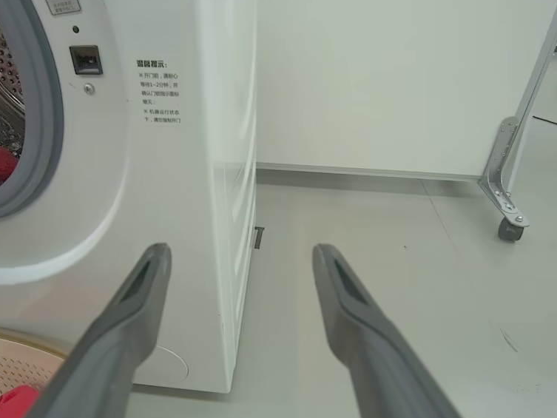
Can you tell how far the spot at pixel (x=21, y=179) is from the camera (centimeters)? Write numbers in words.
=> thirty-two centimetres
What margin of depth does the spot at pixel (x=409, y=180) have over the spot at pixel (x=108, y=209) (centimeters)? Write numbers in words.
=> seventy-nine centimetres
Quick check: how far is the spot at pixel (x=217, y=116) from the spot at pixel (x=419, y=130) (centimeters)? Write numbers in words.
=> seventy-three centimetres
How much farther off is the spot at pixel (x=419, y=130) than the spot at pixel (x=217, y=116) (centimeters)? Write numbers in words.
=> sixty-two centimetres
Please estimate how far the spot at pixel (x=108, y=209) lies from the spot at pixel (x=409, y=180). Report lengths in centimeters. Write numbers in words.
=> ninety-six centimetres
